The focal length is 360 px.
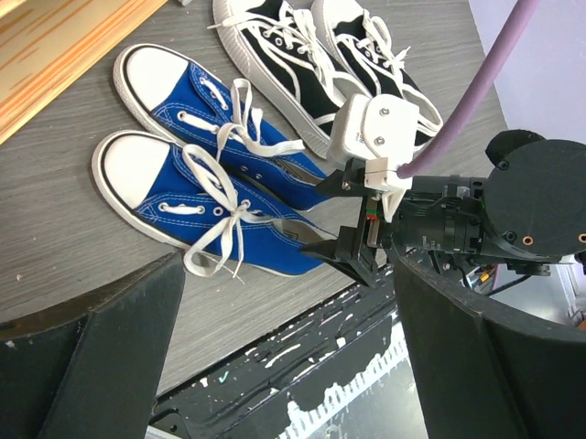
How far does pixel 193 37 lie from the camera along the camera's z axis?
15.87 inches

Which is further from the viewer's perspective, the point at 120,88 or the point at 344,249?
the point at 120,88

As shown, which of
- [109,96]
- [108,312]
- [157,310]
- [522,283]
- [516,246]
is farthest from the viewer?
[522,283]

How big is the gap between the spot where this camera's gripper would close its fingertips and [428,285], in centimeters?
5.8

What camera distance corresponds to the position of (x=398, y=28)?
585 mm

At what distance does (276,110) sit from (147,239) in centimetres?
22.0

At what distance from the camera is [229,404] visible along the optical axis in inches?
14.81

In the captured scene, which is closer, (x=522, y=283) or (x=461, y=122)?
(x=461, y=122)

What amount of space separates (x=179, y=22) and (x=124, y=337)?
40.2cm

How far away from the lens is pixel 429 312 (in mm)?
111

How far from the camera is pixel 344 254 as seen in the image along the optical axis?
0.801 feet

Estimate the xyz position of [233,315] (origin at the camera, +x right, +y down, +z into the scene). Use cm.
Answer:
(-6.5, 10.3, 39.0)

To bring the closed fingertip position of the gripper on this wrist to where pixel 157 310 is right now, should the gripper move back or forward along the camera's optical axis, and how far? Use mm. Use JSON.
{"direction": "back", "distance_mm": 30}

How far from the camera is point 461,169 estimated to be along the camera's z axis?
62.7 cm

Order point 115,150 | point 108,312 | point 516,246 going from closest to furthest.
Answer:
point 108,312, point 516,246, point 115,150

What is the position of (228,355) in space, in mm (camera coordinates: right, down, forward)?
(-69, 144, 383)

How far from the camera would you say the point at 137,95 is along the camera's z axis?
33.6 cm

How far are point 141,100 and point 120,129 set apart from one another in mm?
39

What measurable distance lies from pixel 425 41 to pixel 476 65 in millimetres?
148

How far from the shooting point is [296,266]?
0.399 meters

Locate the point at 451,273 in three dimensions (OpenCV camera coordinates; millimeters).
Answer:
(252, 84, 568)

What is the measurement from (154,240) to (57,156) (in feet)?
0.375

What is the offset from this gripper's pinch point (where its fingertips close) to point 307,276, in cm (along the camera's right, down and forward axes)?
(1.9, 5.1, 29.2)

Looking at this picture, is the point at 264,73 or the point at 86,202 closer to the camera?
the point at 86,202

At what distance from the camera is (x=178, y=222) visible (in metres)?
0.343

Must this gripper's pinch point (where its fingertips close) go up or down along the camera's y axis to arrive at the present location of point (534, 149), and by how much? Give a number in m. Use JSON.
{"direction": "up", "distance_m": 0.052}

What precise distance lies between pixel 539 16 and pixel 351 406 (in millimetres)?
758
